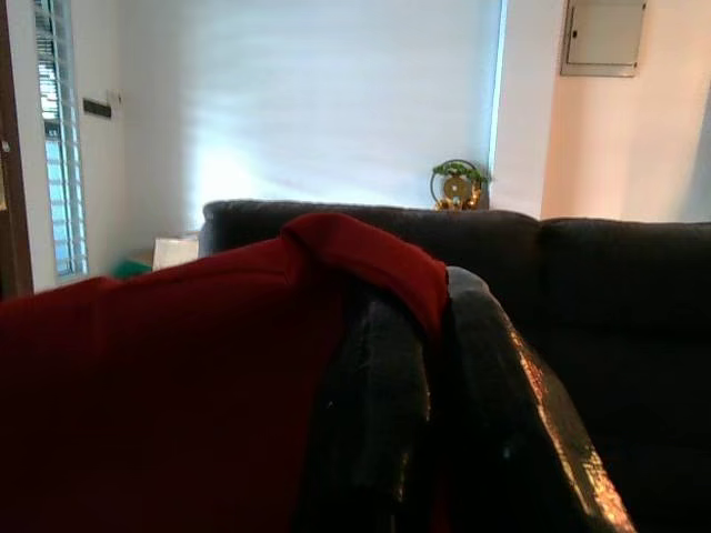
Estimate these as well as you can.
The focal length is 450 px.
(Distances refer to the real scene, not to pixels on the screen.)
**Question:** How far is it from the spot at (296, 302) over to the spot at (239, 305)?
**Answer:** Close to 1.2 centimetres.

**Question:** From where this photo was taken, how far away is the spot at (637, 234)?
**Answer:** It's roughly 83.4 centimetres from the lens.

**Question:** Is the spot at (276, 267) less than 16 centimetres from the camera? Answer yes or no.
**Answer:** Yes

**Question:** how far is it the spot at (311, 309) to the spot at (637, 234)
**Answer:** Roughly 91.7 centimetres.

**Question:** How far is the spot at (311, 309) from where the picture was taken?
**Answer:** Depth: 8.8 centimetres.

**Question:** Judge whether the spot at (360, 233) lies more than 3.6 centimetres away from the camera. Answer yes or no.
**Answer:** Yes

